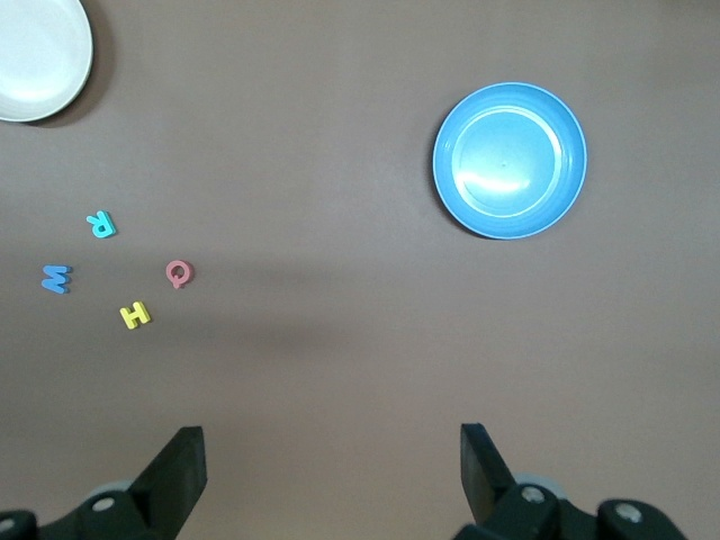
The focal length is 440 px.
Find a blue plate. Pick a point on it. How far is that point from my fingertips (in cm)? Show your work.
Where the fingertips would meet: pixel (333, 430), depth: about 16.4 cm
Blue plate: pixel (511, 151), depth: about 57.1 cm
Forward = object depth - fingertip depth = 57.1 - 16.4 = 40.7 cm
Right of the fingertips: about 20.7 cm
Down from the fingertips: about -21.9 cm
Total distance = sqrt(forward^2 + right^2 + down^2) = sqrt(40.7^2 + 20.7^2 + (-21.9)^2) = 50.6 cm
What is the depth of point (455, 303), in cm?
59.7
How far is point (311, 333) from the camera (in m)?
0.60
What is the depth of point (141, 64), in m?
0.57
